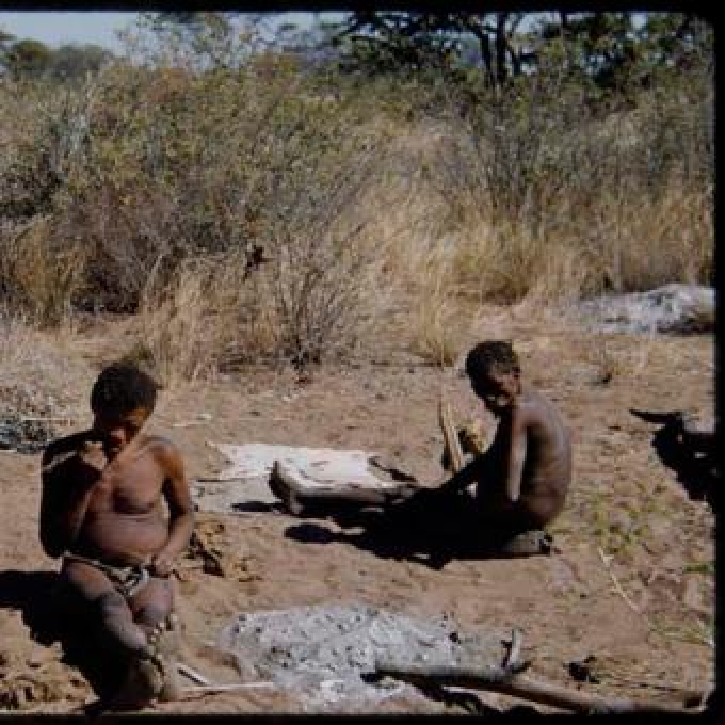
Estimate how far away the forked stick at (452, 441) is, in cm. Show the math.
Edges: (445, 397), (452, 475)
True size ~ 36.6 cm
Size in pixels = sqrt((452 - 445)**2 + (475 - 397)**2) = 78 px
Focal length ~ 1510 px
Depth = focal length * true size / size in pixels = 1510 * 36.6 / 78 = 708.5 cm
